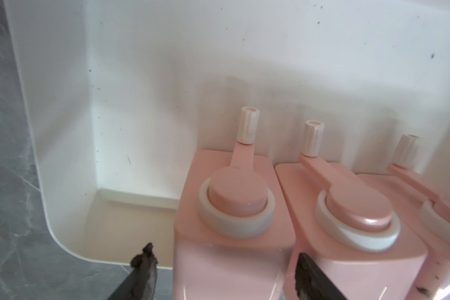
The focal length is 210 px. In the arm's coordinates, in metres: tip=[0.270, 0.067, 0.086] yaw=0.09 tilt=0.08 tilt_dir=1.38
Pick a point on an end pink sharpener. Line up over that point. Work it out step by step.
End pink sharpener: at (233, 225)
Spot straight below the gripper: (228, 265)
Offset right in the picture ≈ 0.002 m
Offset up in the picture ≈ 0.023 m
Picture right, in the arm's axes = (cos(yaw), sin(yaw)) = (cos(0.09), sin(0.09)) = (0.996, 0.090)
Picture up, in the arm's axes = (-sin(yaw), cos(yaw)) = (-0.090, 0.996)
Move = offset right × picture right + offset up × picture up = 0.002 × (0.996, 0.090) + 0.023 × (-0.090, 0.996) = (0.000, 0.023) m
Goal = tip + move = (0.270, 0.067) + (0.000, 0.023) = (0.270, 0.090) m
Length of the move = √(0.000² + 0.023²) = 0.023 m
Already lined up (within 0.02 m)? 0.023 ≥ 0.02, so no
